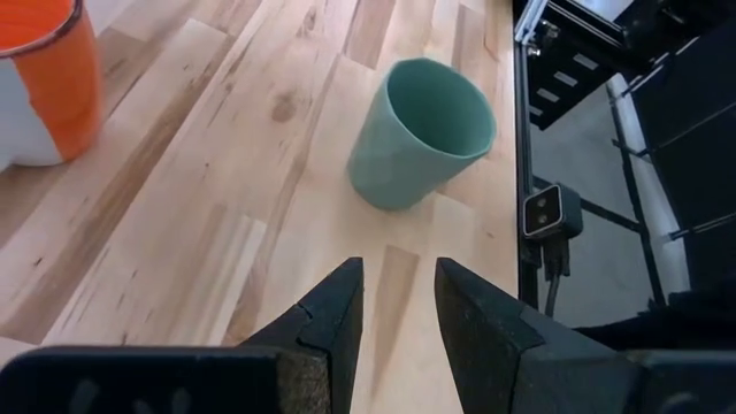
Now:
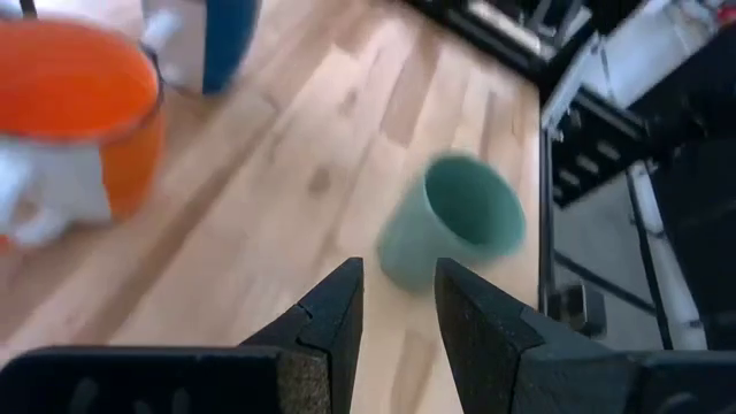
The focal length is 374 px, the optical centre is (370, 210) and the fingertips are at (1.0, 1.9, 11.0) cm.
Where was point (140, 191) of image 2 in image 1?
[88, 126]
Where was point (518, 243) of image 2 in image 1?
[487, 144]
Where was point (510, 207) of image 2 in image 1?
[480, 111]
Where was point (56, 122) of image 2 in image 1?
out of view
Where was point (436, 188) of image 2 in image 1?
[399, 91]
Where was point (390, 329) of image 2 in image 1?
[369, 248]
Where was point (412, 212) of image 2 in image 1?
[377, 121]
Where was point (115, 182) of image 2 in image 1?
[50, 110]
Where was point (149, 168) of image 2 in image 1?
[92, 98]
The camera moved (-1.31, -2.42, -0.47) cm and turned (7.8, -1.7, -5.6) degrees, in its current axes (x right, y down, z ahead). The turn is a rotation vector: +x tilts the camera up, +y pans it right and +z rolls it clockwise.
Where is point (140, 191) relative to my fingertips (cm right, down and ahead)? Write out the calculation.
Same point in image 1: (88, 126)
Lens distortion: small
With the camera's turn undone = (88, 126) rotated by (-7.8, 1.7, 5.6) degrees = (118, 154)
Shift in y = 154 - 191 = -37 px
Pixels from centre = 154 - 210 = -56 px
Depth = (focal length * move down - pixels from centre * move ahead) / shift = (374 * (-2.42) - (-56) * (-0.47)) / (-37) = (-905.08 - 26.32) / (-37) = -931.4 / (-37) = 25.2 cm
Right of the camera: about -15.7 cm
Down from the camera: about -1.3 cm
Offset = (right, down, depth) - fingertips = (-15.7, -1.3, 25.2) - (1.0, 1.9, 11.0) = (-16.7, -3.2, 14.2) cm
Between the fingers? no
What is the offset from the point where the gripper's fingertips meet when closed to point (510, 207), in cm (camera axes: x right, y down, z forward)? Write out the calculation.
Same point in image 1: (480, 111)
Lens distortion: small
With the camera's turn undone = (480, 111) rotated by (-7.8, 1.7, 5.6) degrees = (496, 175)
Shift in y = 175 - 207 = -32 px
Pixels from centre = 175 - 210 = -35 px
Depth = (focal length * move down - pixels from centre * move ahead) / shift = (374 * (-2.42) - (-35) * (-0.47)) / (-32) = (-905.08 - 16.45) / (-32) = -921.53 / (-32) = 28.8 cm
Right of the camera = (x - centre x) * depth / focal length = (510 - 370) * 28.8 / 374 = 10.8 cm
Down from the camera = (y - centre y) * depth / focal length = (207 - 210) * 28.8 / 374 = -0.2 cm
Offset = (right, down, depth) - fingertips = (10.8, -0.2, 28.8) - (1.0, 1.9, 11.0) = (9.8, -2.1, 17.8) cm
Between the fingers? no
